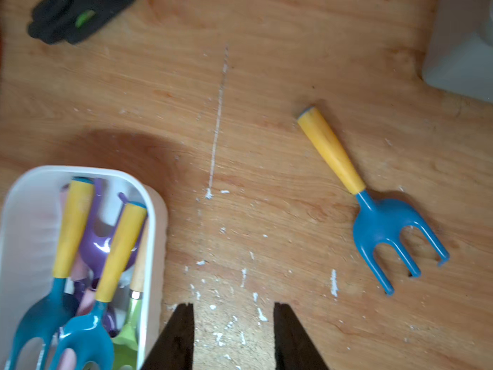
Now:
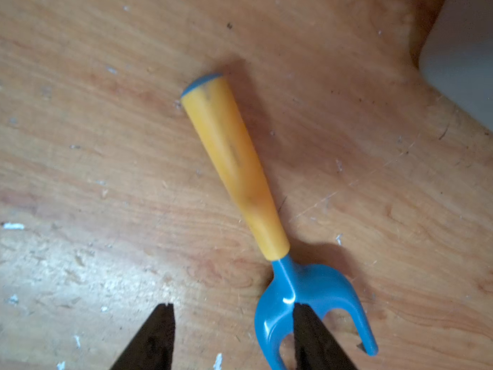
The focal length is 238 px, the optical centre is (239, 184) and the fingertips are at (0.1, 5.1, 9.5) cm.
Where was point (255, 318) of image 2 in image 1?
[353, 243]
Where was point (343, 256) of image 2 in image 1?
[407, 199]
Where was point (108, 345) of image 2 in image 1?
[267, 258]
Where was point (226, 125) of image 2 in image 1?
[320, 126]
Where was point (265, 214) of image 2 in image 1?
[345, 164]
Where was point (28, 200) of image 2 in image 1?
[230, 178]
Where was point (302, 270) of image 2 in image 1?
[378, 202]
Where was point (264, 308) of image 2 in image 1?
[356, 232]
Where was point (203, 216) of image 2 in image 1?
[312, 179]
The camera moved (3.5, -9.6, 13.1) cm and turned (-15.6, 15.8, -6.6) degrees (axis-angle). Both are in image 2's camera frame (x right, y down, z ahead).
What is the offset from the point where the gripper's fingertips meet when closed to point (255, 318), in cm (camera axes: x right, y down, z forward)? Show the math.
Match in image 1: (353, 243)
Lens distortion: small
With the camera's turn undone = (353, 243) rotated by (15.6, -15.8, 6.6) degrees = (275, 182)
Shift in y = 182 - 318 = -136 px
Pixels from centre = 182 - 184 = -2 px
Depth = (focal length × move down - pixels from centre × move ahead) / shift = (238 × (-9.6) - (-2) × 13.1) / (-136) = (-2284.8 - (-26.2)) / (-136) = -2258.6 / (-136) = 16.6 cm
Right of the camera ≈ 1.1 cm
Down from the camera ≈ 8.7 cm
Offset = (right, down, depth) - fingertips = (1.1, 8.7, 16.6) - (0.1, 5.1, 9.5) = (1.0, 3.6, 7.1) cm
Would the fingertips close on that exact spot? no
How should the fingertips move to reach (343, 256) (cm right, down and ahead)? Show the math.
Match in image 1: (407, 199)
Lens distortion: small
With the camera's turn undone = (407, 199) rotated by (15.6, -15.8, 6.6) degrees = (325, 149)
Shift in y = 149 - 256 = -107 px
Pixels from centre = 149 - 184 = -35 px
Depth = (focal length × move down - pixels from centre × move ahead) / shift = (238 × (-9.6) - (-35) × 13.1) / (-107) = (-2284.8 - (-458.5)) / (-107) = -1826.3 / (-107) = 17.1 cm
Right of the camera ≈ 7.4 cm
Down from the camera ≈ 4.8 cm
Offset = (right, down, depth) - fingertips = (7.4, 4.8, 17.1) - (0.1, 5.1, 9.5) = (7.3, -0.3, 7.6) cm
Would the fingertips close on that exact spot? no
